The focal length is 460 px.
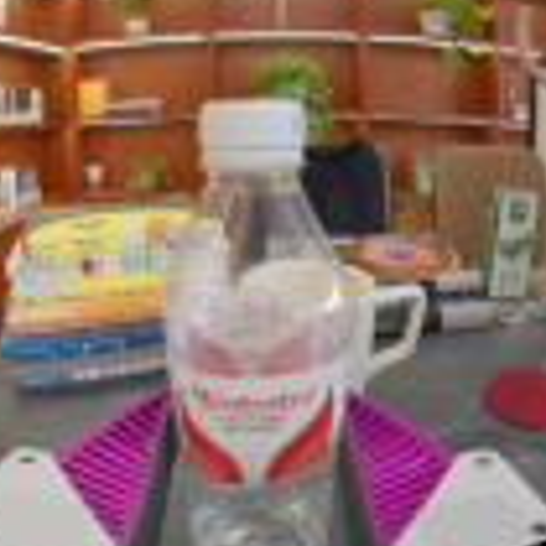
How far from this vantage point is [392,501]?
0.10 m

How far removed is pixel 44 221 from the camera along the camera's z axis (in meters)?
0.44

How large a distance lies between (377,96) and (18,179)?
1.97 meters

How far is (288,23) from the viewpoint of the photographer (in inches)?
85.77

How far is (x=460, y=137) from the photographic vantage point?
2.39 metres

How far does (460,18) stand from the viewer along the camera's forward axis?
6.493 ft

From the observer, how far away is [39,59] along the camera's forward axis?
7.107 feet

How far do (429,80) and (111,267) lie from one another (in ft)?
7.77

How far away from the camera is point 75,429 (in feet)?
0.98

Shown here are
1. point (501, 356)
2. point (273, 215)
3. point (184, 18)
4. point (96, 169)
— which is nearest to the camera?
point (273, 215)

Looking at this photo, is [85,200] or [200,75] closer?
[200,75]

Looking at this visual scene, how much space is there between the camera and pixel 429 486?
0.322 feet

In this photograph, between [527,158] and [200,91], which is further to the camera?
[200,91]

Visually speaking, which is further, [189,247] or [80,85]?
[80,85]

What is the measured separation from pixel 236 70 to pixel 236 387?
8.096ft

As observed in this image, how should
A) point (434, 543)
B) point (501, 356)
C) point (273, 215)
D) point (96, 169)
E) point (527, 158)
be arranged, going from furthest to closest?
point (96, 169) → point (527, 158) → point (501, 356) → point (273, 215) → point (434, 543)

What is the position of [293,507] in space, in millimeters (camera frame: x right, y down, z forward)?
(7, 74, 129)

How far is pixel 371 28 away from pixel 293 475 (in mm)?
2519

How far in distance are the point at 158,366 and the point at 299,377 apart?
11.36 inches

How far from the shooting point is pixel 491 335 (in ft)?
1.43

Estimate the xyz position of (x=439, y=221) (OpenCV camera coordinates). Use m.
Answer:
(0.399, -0.116, 1.034)

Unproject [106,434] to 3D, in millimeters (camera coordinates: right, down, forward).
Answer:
(-45, 46, 116)

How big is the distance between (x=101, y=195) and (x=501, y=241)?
248.3cm
